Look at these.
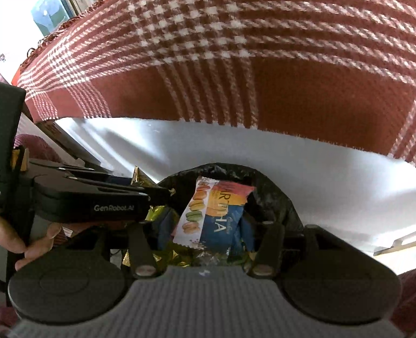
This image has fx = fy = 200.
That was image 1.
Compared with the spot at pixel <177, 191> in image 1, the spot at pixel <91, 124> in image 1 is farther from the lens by 6 inches.
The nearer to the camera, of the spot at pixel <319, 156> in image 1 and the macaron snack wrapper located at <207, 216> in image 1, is the macaron snack wrapper located at <207, 216> in image 1.
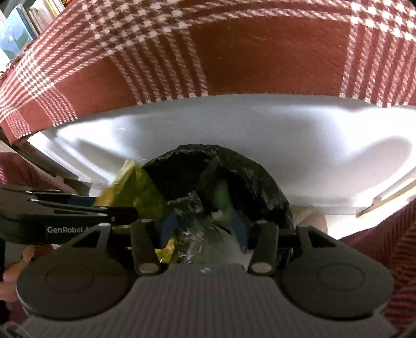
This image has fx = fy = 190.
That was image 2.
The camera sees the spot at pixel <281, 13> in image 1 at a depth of 3 inches.
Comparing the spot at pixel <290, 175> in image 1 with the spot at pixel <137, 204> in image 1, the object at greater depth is the spot at pixel <290, 175> in image 1.
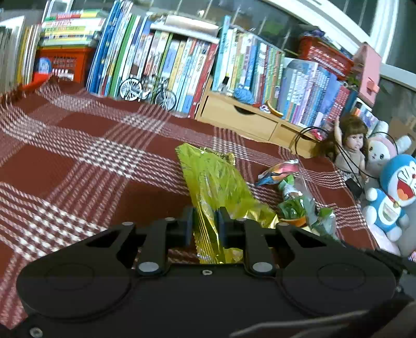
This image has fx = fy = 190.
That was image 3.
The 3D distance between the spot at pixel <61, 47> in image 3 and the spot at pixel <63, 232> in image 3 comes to 22 inches.
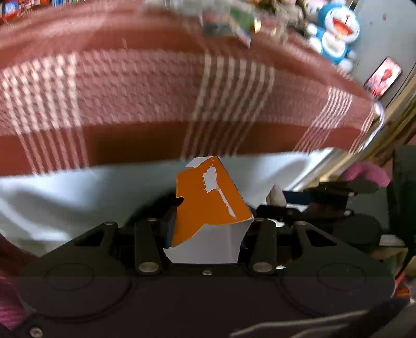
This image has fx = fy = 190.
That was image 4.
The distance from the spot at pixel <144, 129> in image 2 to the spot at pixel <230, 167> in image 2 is 7 inches.
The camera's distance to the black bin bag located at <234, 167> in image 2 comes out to 9 inches.
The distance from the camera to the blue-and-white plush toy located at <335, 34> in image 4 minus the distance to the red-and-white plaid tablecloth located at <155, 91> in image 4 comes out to 10 inches.
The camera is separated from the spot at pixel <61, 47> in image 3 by 15 inches.
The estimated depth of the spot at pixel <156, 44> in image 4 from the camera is 7 inches.
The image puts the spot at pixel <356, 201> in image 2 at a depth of 15 inches.
